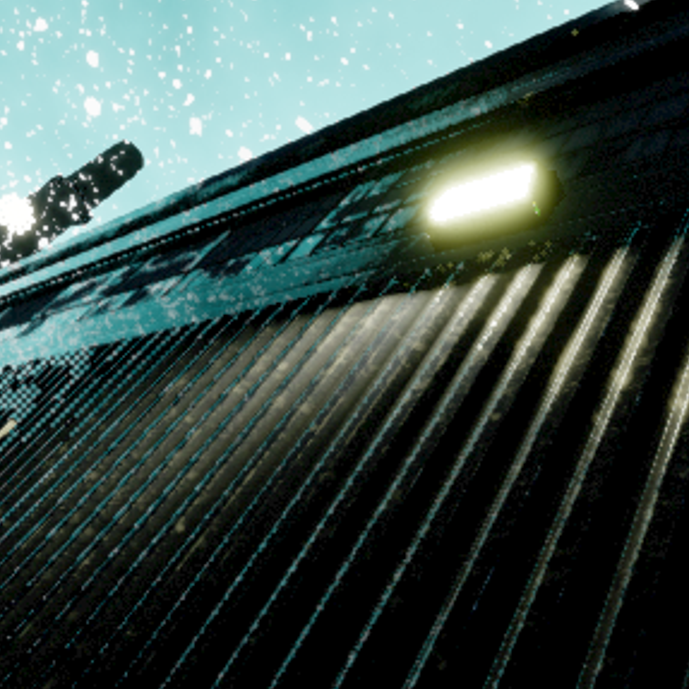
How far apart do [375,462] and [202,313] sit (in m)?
2.31

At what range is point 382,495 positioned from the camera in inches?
83.7

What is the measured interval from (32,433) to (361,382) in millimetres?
2192

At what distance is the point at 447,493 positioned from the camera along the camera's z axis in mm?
2017

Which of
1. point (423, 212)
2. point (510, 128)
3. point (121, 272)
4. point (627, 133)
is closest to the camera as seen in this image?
point (627, 133)

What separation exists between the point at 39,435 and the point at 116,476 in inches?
44.5

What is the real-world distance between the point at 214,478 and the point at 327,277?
4.92ft

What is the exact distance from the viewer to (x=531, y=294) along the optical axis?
2.74 meters

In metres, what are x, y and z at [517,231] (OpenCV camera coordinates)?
(0.66, -0.44, 3.23)

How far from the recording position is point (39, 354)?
5468 millimetres

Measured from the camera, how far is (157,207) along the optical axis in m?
7.65

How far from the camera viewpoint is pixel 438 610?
1.69m

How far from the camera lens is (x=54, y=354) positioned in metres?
5.25

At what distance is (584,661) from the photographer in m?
1.44

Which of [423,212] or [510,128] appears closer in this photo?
[423,212]

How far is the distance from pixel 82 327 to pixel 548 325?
155 inches

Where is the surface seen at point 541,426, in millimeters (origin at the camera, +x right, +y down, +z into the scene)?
(496, 217, 2092)

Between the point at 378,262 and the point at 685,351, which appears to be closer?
the point at 685,351

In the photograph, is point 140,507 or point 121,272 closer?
point 140,507

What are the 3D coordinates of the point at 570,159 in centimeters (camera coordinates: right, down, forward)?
(107, -90, 408)

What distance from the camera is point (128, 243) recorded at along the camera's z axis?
753cm

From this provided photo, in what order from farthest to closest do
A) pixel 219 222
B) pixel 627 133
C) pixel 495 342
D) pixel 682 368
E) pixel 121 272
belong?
pixel 121 272 > pixel 219 222 > pixel 627 133 > pixel 495 342 > pixel 682 368

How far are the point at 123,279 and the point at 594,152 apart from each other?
438 centimetres
